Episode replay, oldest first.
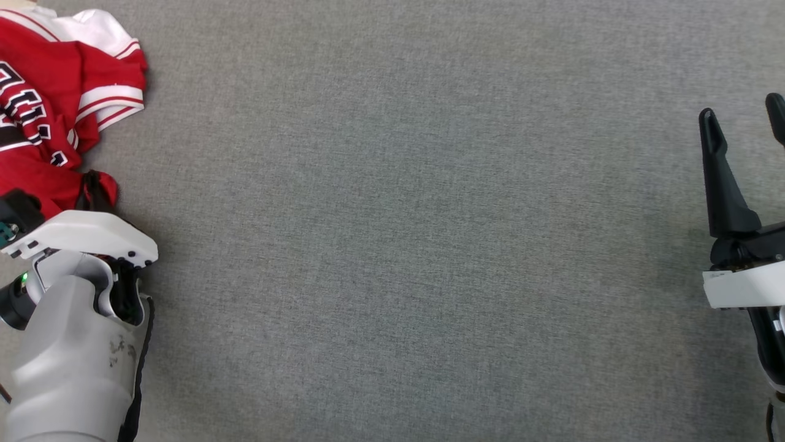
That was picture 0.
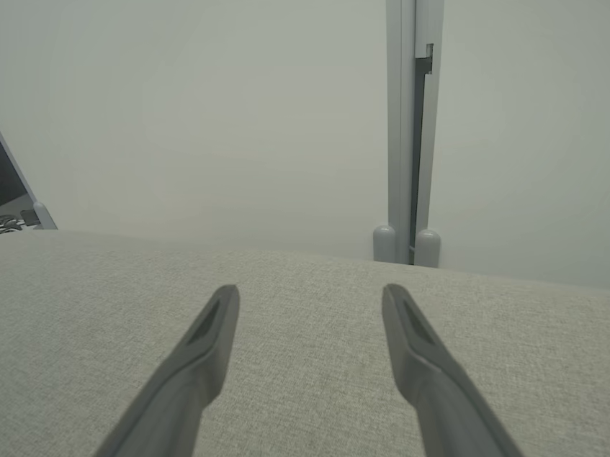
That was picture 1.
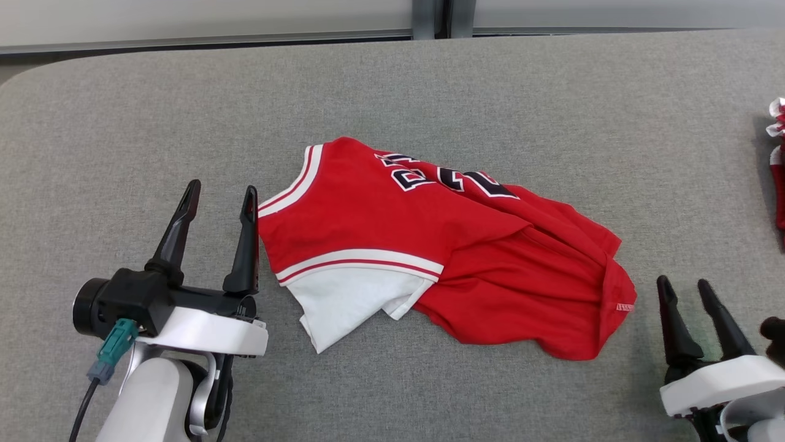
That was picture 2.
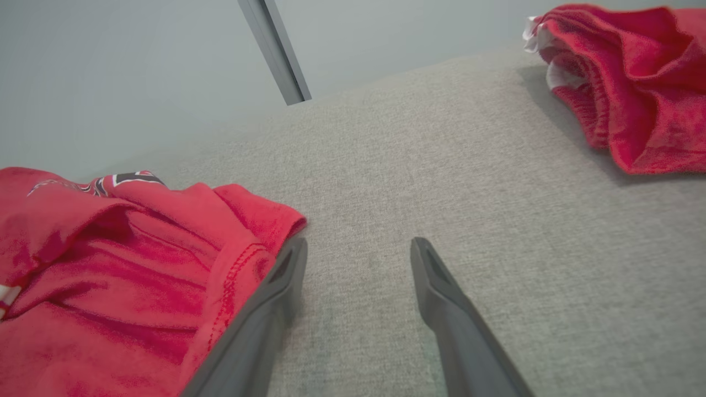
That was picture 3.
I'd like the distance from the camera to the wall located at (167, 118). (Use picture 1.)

That's 70.7 cm.

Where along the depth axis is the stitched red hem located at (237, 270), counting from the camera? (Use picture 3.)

About 11.4 cm from the camera.

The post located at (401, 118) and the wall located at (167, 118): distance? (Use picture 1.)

Around 44.6 cm, point to point.

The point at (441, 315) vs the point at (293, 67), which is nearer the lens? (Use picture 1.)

Looks like the point at (441, 315).

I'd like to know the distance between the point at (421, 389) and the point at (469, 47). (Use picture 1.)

Close to 49.7 cm.

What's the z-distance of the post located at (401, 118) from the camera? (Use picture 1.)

About 53.7 cm.

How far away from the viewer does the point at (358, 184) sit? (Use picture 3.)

17.7 cm.

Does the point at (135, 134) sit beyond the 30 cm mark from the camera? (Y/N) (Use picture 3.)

Y

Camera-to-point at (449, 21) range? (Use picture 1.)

That's 45.6 cm.

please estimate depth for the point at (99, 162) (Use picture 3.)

The camera is 77.6 cm from the point at (99, 162).

